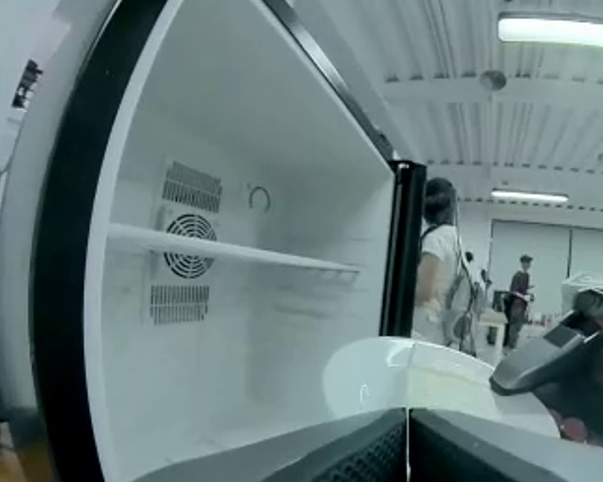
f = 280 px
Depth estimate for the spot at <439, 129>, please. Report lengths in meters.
About 3.525 m
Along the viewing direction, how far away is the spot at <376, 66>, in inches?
About 103.2 in
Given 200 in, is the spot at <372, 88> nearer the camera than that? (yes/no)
Yes
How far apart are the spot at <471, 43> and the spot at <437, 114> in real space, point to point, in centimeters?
About 127.2 cm
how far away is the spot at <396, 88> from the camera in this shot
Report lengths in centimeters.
About 284.8 cm
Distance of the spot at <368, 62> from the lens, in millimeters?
About 2481 mm
